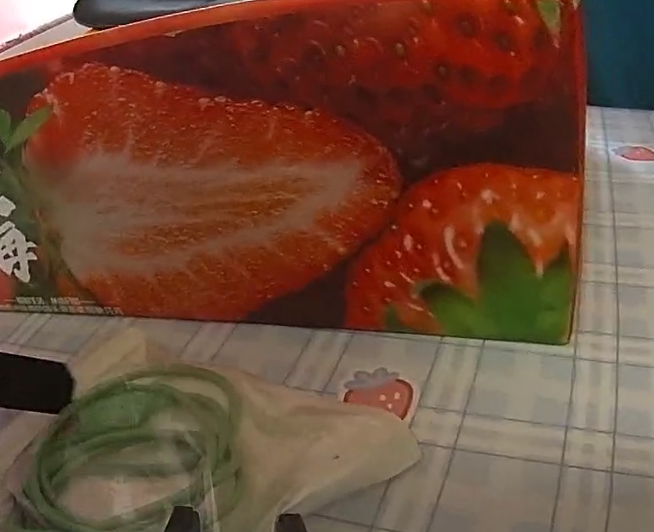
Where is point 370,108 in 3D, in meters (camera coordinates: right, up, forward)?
(0.015, 0.050, 0.200)

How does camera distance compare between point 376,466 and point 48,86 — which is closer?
point 376,466

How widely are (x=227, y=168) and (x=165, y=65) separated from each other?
4.3cm

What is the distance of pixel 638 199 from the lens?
316 mm

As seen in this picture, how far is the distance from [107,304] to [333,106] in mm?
149

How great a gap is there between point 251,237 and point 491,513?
131 millimetres

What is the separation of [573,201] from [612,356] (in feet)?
0.205

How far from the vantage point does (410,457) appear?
19.4 cm

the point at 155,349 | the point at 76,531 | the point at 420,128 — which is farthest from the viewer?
the point at 155,349

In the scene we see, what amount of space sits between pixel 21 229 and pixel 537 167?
8.69 inches

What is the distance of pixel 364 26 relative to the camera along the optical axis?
0.185 m

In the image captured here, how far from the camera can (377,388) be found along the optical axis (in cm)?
22.6

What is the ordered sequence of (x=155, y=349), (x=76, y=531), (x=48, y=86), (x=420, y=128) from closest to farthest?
1. (x=76, y=531)
2. (x=420, y=128)
3. (x=48, y=86)
4. (x=155, y=349)

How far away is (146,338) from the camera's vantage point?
0.871ft

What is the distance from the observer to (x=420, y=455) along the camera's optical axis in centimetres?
19.6

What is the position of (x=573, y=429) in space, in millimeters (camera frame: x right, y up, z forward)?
(81, -50, 194)

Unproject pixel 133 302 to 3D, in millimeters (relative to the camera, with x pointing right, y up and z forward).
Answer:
(-86, -15, 279)

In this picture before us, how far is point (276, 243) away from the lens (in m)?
0.240

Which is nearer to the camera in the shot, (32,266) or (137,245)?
(137,245)

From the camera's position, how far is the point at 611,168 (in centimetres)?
35.3

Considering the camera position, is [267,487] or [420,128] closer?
[267,487]

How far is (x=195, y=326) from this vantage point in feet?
0.897

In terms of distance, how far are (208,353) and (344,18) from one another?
0.143 meters
